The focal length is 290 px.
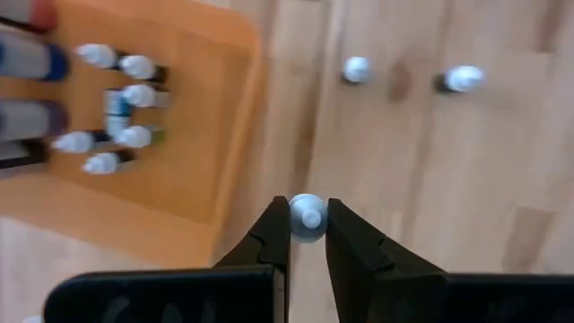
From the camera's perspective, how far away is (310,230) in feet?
0.322

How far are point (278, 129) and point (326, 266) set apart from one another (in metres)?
0.137

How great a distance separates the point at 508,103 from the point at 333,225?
23.8cm

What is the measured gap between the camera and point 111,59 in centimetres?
22.7

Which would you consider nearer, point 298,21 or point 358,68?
point 358,68

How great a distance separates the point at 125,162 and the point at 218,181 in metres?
0.083

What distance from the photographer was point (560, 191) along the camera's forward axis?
247 millimetres

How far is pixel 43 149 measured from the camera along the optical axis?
0.272 meters

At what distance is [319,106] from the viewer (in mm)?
253

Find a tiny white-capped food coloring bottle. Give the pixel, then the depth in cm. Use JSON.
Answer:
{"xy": [308, 218], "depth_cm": 9.7}

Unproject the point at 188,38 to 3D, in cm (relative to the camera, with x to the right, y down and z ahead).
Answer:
(-8.7, -10.9, 25.0)

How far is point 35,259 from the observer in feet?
0.978

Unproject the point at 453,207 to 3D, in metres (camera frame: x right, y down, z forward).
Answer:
(0.146, 0.039, 0.257)

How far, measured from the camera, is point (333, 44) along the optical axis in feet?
0.799

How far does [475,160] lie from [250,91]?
0.669 feet

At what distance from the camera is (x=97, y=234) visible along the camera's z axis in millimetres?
288

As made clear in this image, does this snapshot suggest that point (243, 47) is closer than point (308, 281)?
Yes

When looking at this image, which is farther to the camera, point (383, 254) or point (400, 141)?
point (400, 141)
